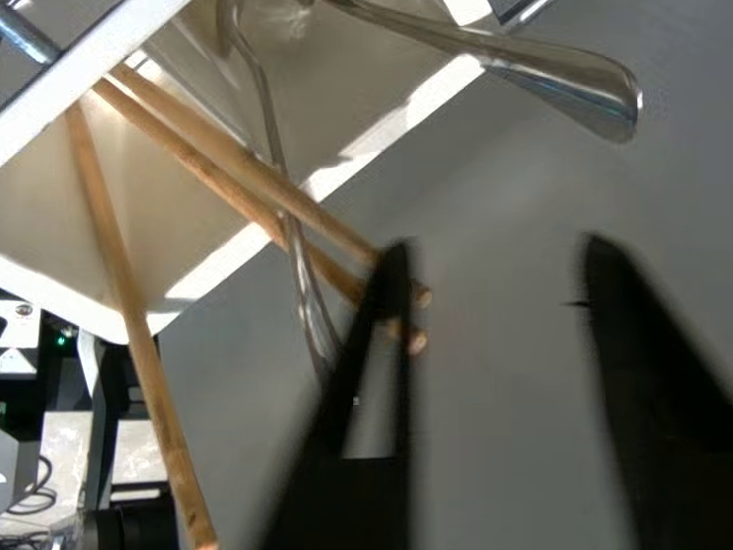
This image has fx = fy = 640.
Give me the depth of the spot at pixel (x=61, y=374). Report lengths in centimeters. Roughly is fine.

The depth is 67 cm.

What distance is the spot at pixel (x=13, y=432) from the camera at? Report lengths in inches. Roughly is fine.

Roughly 25 in.

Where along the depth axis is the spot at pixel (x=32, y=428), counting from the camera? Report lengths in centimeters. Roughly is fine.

About 65 cm.

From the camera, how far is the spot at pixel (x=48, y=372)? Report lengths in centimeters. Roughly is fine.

It's roughly 65 cm from the lens.

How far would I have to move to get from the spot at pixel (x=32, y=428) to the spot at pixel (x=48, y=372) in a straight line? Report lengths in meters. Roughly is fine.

It comes to 0.06 m.

